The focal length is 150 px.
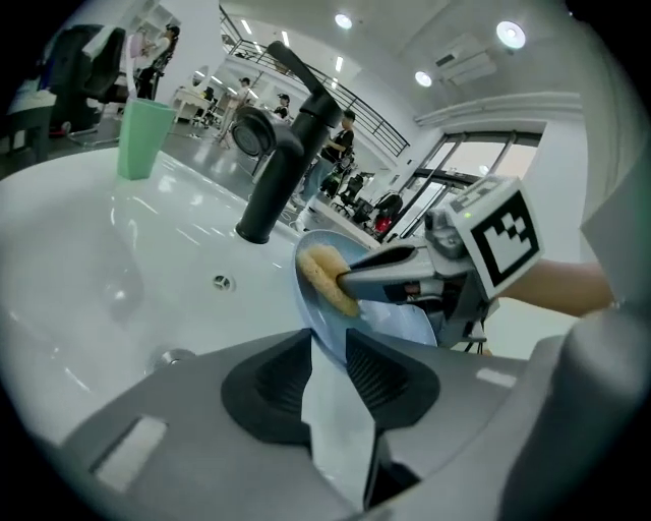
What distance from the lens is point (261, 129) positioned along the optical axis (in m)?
0.061

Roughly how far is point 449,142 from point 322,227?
200.46 inches

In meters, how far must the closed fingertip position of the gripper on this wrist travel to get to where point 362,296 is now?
0.051

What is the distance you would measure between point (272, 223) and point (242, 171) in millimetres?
2305

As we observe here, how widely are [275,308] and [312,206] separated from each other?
103.56 inches

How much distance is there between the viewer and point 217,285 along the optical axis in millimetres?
113

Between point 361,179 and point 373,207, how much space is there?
979mm

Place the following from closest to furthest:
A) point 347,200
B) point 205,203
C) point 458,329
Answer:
point 458,329 < point 205,203 < point 347,200

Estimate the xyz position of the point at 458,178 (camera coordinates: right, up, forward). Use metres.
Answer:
(3.015, 1.841, 2.699)

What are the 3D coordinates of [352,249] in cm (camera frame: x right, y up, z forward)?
(4.3, 1.4, 26.9)

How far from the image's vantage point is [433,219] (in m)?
0.131

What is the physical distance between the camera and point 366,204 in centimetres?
465.3

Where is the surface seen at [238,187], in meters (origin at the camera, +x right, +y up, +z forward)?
(-0.948, 0.744, 1.416)

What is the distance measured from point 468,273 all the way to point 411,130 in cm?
671.8

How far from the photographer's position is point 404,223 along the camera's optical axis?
152.76 inches

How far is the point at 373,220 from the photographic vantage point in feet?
15.060

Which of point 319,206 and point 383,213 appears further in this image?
point 383,213

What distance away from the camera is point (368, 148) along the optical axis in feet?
14.552

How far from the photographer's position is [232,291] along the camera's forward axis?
0.119 meters

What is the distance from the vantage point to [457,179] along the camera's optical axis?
2.735 metres

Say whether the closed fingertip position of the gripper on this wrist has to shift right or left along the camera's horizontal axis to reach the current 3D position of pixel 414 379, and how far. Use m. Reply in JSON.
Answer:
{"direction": "right", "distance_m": 0.027}

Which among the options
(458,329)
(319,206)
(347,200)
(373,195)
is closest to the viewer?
(458,329)

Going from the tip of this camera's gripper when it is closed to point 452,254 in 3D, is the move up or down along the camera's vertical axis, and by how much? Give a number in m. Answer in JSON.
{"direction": "up", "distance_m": 0.056}

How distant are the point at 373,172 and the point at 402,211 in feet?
7.531

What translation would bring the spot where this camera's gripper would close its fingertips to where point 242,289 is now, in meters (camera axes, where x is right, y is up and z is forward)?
(-0.085, 0.025, 0.017)

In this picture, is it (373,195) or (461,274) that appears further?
(373,195)

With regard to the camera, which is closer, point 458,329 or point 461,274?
point 461,274
